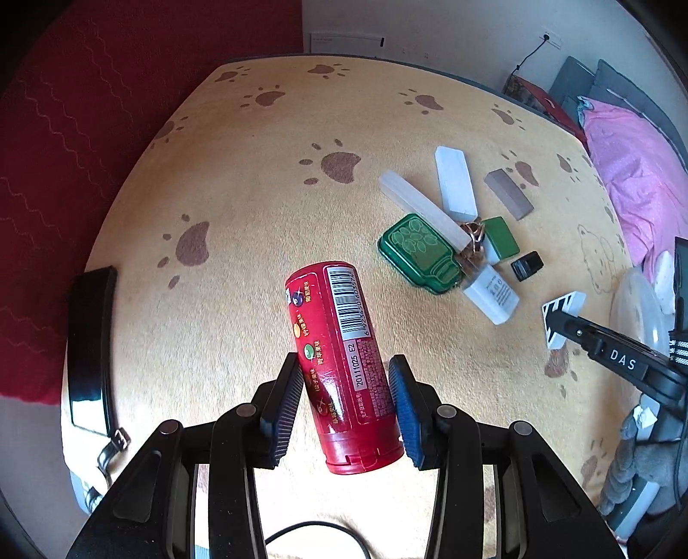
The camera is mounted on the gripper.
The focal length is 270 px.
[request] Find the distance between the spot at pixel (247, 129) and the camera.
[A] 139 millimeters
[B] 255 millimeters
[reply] B
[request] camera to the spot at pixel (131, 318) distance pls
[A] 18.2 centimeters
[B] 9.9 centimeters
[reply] A
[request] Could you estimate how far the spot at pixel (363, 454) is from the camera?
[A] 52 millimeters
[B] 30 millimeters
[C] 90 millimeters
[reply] C
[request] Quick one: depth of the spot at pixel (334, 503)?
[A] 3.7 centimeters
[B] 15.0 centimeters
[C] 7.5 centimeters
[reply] B
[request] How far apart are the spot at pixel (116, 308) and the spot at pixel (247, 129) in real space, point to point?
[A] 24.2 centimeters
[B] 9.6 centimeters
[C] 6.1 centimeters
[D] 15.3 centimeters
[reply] A
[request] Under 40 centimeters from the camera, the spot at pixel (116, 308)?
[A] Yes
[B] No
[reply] A
